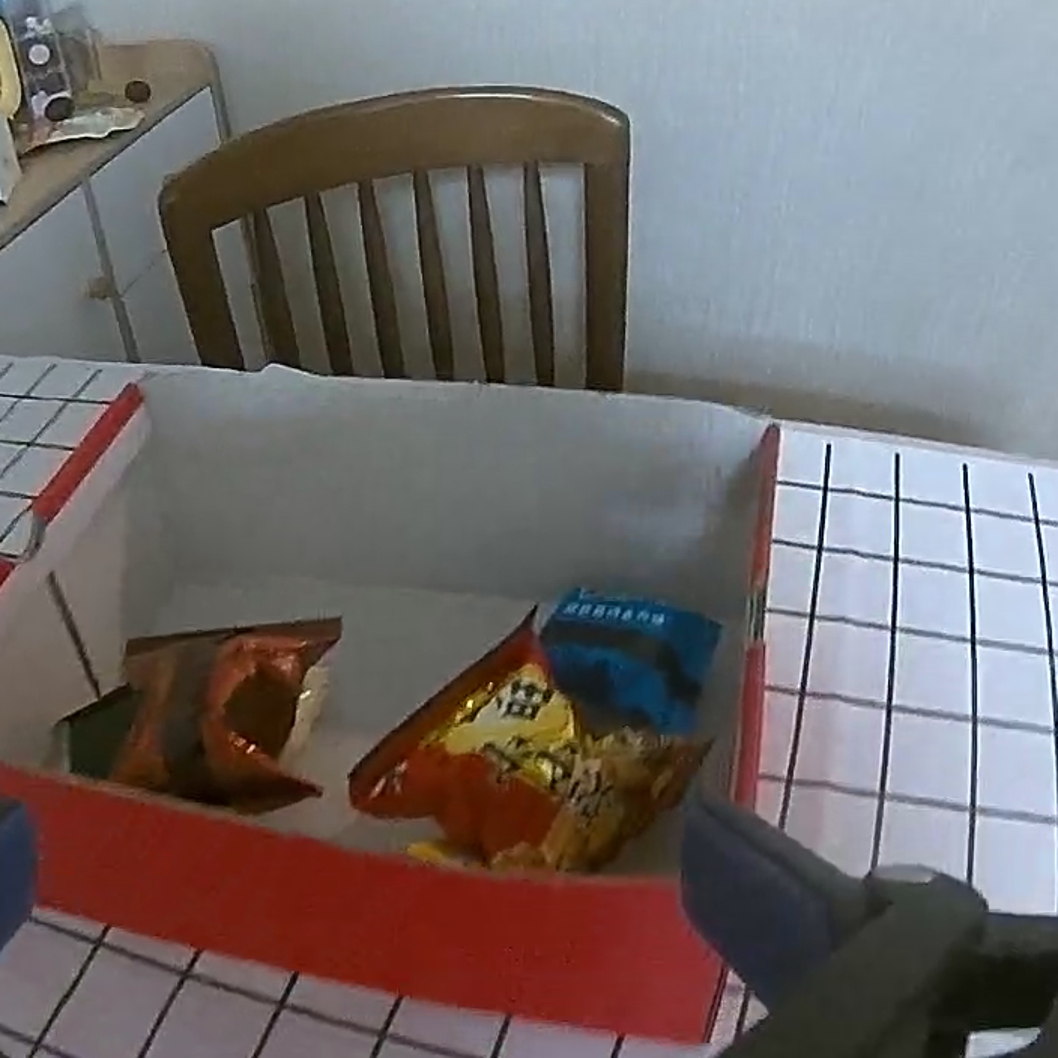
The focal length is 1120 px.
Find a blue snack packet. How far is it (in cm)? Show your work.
Pixel: (625, 657)
Opposite edges: (541, 633), (704, 682)
Size in the image = sqrt((704 - 541)**2 + (682 - 633)**2) = 170 px
True size ~ 6.7 cm
Distance from the camera = focal length * true size / size in the image = 1120 * 6.7 / 170 = 44.1 cm
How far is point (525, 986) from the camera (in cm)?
32.7
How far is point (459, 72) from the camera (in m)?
1.143
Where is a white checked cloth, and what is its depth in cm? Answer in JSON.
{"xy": [1034, 684], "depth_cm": 41.9}
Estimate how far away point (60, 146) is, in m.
1.047
